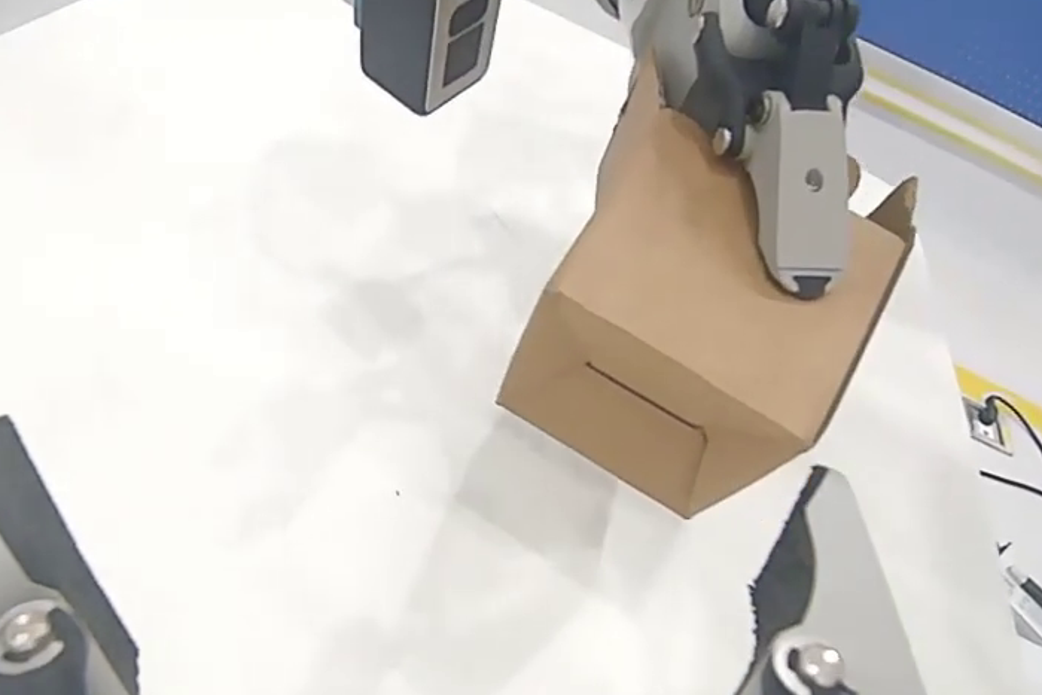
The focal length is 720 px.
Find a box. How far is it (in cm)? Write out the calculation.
Location: (663, 356)
Endpoints: (571, 248), (852, 371)
Apparent size = √((852 − 571)² + (371 − 248)²) = 307 px
True size ≈ 8.0 cm
Depth = focal length × true size / apparent size = 720 × 8.0 / 307 = 18.8 cm
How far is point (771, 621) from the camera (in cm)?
10.0
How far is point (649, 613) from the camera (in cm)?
27.0
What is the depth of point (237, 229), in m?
0.335
